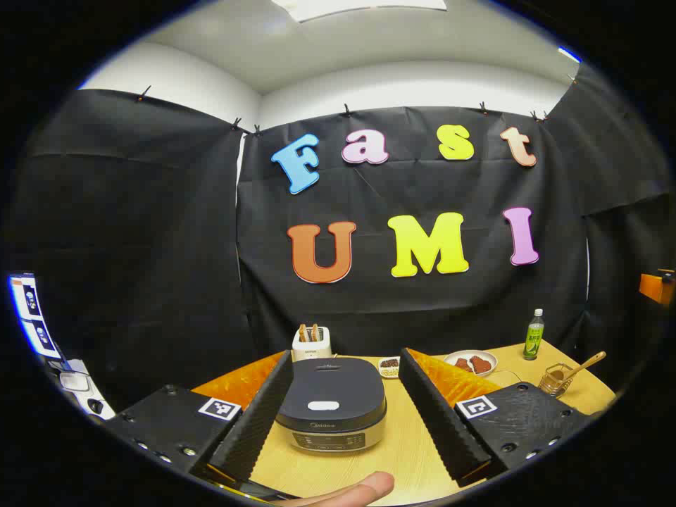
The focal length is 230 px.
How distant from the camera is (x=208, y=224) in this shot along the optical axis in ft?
2.925

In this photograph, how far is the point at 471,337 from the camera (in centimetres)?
81.9

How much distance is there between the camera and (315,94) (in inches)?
42.42

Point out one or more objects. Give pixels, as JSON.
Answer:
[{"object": "wooden table", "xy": [396, 458]}]

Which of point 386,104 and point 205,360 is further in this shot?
point 386,104

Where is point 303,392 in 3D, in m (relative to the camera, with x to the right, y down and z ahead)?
(-0.066, 0.272, 0.314)

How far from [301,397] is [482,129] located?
1.399 metres

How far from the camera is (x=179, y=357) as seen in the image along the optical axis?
0.664m

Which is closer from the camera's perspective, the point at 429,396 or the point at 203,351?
the point at 429,396

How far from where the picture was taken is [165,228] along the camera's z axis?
0.715 meters

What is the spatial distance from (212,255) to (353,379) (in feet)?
2.768

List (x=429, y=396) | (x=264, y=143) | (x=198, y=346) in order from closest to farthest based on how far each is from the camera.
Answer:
(x=429, y=396)
(x=198, y=346)
(x=264, y=143)

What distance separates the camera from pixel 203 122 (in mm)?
816

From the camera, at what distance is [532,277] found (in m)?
0.725

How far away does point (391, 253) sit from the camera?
933 millimetres

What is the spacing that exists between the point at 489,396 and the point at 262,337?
3.681ft

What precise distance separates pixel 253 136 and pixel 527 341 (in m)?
1.709

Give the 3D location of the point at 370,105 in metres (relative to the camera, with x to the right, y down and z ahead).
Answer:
(0.154, -0.916, 0.951)
